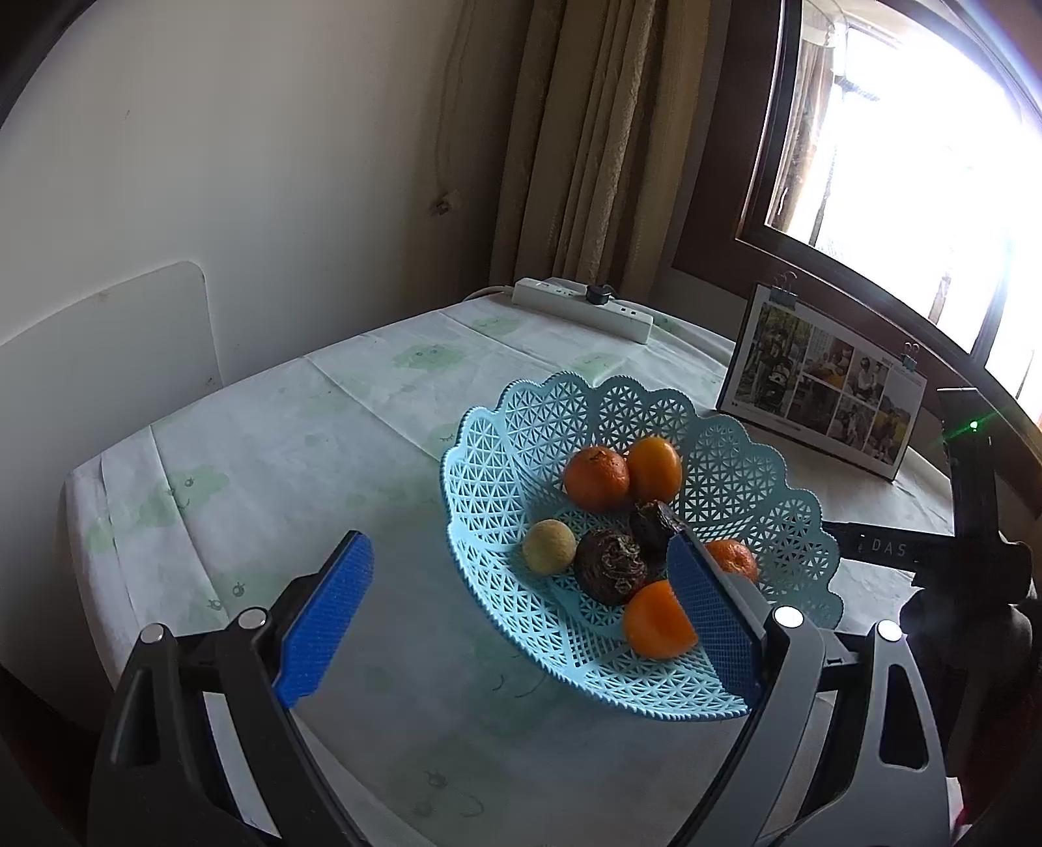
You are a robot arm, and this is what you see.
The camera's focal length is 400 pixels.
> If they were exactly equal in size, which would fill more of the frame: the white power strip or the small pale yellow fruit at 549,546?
the small pale yellow fruit
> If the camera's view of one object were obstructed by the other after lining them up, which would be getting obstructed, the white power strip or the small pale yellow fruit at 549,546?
the white power strip
